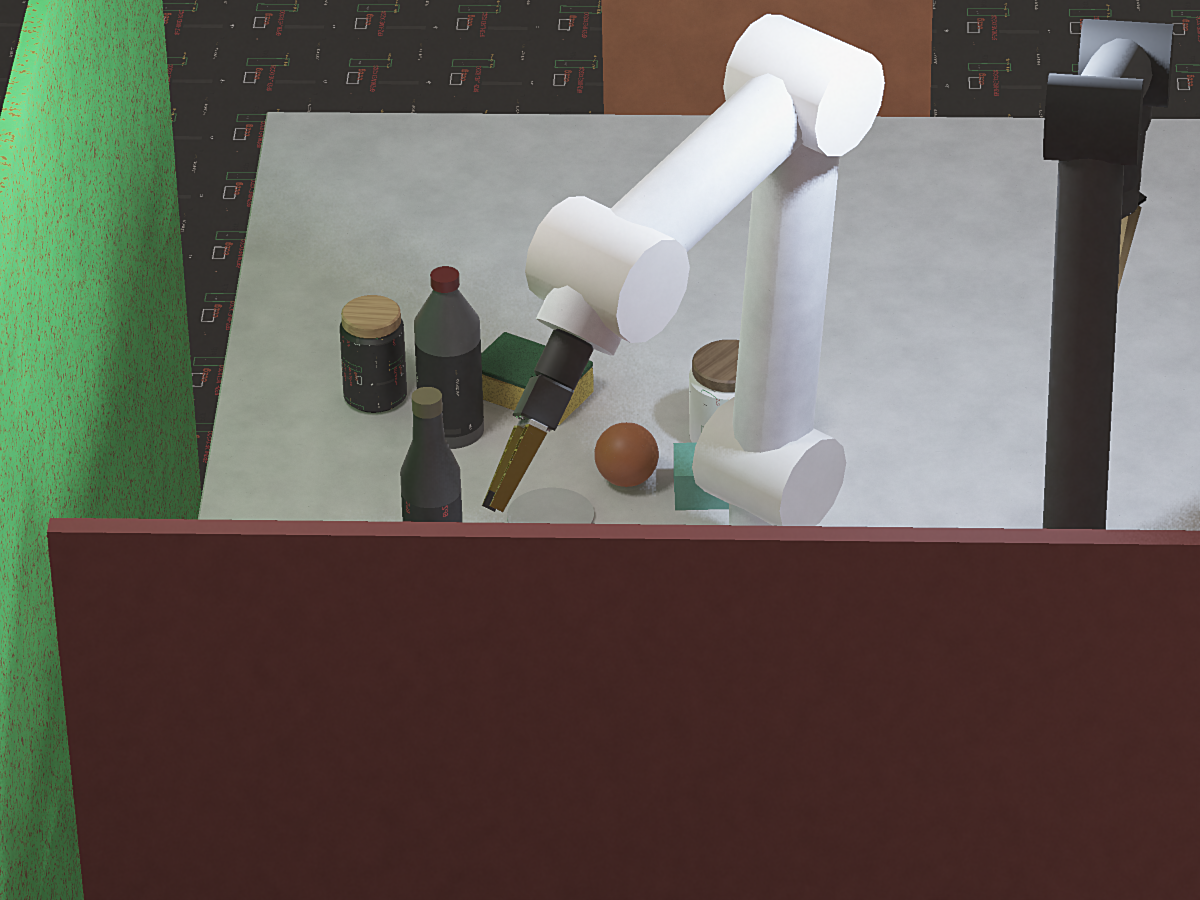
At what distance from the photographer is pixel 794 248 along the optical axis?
16.797 ft

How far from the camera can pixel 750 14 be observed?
6397mm

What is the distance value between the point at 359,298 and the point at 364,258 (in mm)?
262

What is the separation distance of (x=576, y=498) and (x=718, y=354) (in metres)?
0.212

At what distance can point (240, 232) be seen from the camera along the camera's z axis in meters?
7.588

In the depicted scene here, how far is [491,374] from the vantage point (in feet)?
18.409

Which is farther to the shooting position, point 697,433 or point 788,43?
point 697,433

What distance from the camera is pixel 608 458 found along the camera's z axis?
215.56 inches

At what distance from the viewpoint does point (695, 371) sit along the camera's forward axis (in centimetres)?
550.7

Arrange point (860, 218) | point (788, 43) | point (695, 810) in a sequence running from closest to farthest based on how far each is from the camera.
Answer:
point (695, 810) → point (788, 43) → point (860, 218)

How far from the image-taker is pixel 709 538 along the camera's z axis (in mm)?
4486

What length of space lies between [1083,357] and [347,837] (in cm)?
80.9

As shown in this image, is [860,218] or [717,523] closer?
[717,523]

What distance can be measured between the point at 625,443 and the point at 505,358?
22.3cm

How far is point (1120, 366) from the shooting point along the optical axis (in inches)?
223.15

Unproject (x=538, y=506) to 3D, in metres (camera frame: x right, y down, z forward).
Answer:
(-0.063, 0.058, 5.483)

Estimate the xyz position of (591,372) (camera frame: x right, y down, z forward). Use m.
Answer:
(-0.009, -0.082, 5.627)
